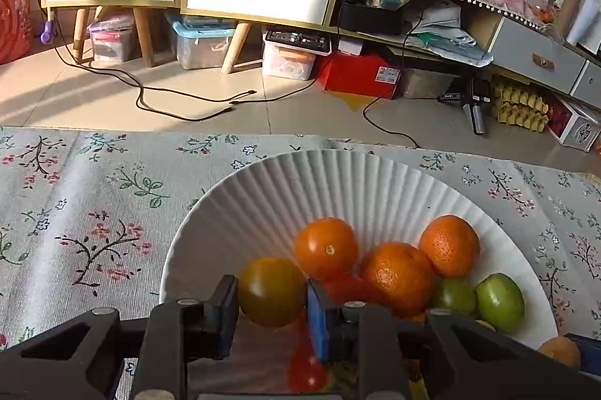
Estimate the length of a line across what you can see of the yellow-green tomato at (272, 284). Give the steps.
True size ≈ 2.6 cm
Endpoints: (272, 258), (272, 327)
Apparent size = 327 - 258 = 69 px
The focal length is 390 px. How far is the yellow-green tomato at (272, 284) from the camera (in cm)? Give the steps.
Distance from the camera = focal length * true size / apparent size = 390 * 2.6 / 69 = 14.7 cm
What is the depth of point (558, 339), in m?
0.133
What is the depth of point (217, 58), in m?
1.034
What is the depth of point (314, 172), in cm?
22.5
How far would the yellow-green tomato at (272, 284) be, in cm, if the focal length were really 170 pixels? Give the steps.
Distance from the camera = focal length * true size / apparent size = 170 * 2.6 / 69 = 6.4 cm
